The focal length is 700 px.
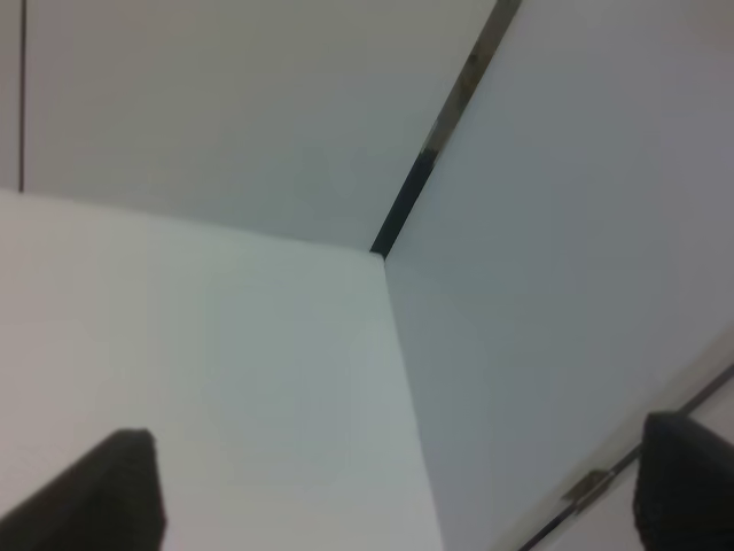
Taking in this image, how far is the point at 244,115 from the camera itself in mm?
703

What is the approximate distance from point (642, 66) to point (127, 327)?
1.583 feet

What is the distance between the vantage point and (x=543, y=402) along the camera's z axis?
537 millimetres

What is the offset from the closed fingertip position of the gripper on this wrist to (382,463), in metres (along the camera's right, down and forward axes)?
(0.010, 0.145, 0.536)

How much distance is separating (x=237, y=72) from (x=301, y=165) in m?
0.14

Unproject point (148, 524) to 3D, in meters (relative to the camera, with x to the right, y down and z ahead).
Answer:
(-0.035, 0.039, 0.111)

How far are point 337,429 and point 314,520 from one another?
98 millimetres

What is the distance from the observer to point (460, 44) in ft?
2.31

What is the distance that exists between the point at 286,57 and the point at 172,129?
0.14 m

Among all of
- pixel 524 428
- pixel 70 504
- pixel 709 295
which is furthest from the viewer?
pixel 524 428

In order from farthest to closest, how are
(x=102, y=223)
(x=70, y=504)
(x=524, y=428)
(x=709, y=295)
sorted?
(x=102, y=223), (x=524, y=428), (x=709, y=295), (x=70, y=504)

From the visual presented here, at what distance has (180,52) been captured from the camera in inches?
25.10

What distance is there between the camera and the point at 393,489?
2.099 feet

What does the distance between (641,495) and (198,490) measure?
0.49 meters

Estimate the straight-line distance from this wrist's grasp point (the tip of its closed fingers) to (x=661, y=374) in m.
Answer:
0.36

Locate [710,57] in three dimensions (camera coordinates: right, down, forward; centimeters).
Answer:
(21.5, -13.8, 44.4)

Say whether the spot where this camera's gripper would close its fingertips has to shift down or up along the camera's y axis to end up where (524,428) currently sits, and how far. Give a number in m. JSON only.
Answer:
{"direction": "down", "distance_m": 0.090}

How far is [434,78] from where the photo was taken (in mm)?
725

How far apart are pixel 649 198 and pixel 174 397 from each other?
41.6 centimetres

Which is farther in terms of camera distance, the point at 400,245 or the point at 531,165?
the point at 400,245

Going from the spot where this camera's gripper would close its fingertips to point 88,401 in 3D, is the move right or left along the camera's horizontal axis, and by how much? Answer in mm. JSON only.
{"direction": "left", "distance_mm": 232}

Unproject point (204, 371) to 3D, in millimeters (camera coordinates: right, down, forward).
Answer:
(-152, 88, 648)

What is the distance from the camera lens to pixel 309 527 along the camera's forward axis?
58.0 centimetres

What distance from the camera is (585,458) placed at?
48.4 cm

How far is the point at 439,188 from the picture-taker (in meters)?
0.79

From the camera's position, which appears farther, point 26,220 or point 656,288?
point 26,220

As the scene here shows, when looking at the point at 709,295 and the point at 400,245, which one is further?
the point at 400,245
